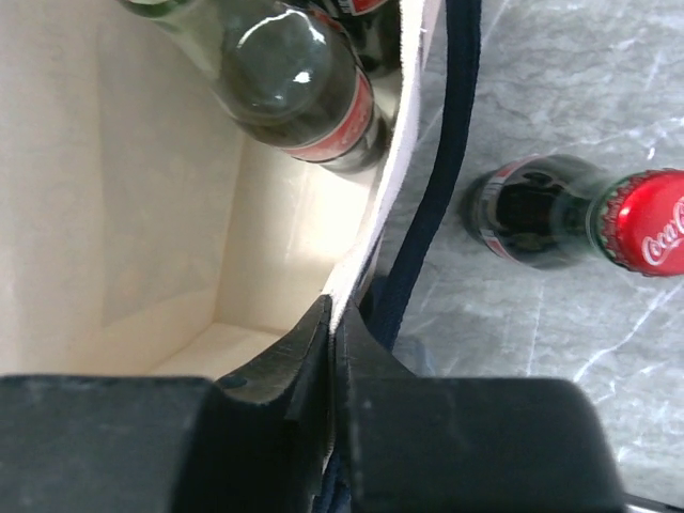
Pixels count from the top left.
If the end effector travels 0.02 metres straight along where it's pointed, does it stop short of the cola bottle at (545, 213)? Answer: Yes.
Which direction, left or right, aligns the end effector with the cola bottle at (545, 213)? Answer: Right.
